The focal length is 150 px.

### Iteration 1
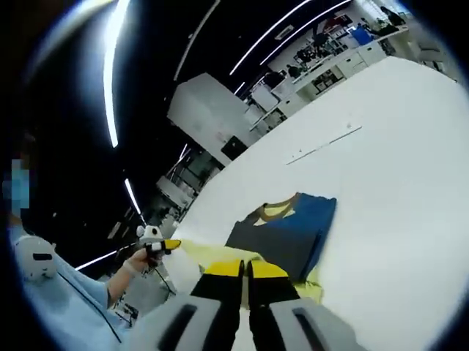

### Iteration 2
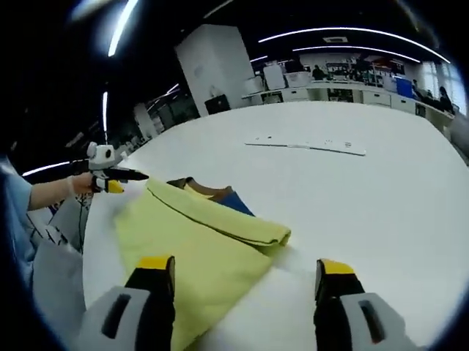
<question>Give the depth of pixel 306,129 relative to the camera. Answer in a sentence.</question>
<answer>Its depth is about 0.379m.</answer>
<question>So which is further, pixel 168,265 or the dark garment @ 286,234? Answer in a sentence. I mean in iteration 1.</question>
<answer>Pixel 168,265 is deeper.</answer>
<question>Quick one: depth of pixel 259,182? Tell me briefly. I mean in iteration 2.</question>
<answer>0.251m.</answer>
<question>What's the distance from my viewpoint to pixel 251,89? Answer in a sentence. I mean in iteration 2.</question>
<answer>The camera is 2.206m from pixel 251,89.</answer>
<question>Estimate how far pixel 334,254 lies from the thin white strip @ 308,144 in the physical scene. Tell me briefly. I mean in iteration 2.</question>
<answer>Looks like 0.246m.</answer>
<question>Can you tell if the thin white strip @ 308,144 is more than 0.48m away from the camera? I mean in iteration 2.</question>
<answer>Nope.</answer>
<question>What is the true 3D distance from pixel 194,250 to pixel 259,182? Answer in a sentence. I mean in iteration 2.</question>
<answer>It's about 0.147m.</answer>
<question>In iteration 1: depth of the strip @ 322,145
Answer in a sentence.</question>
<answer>That's 0.408m.</answer>
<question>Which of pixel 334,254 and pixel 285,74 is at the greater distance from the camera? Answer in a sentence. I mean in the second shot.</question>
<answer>It's pixel 285,74.</answer>
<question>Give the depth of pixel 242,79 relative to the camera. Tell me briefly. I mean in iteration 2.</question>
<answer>2.493m, roughly.</answer>
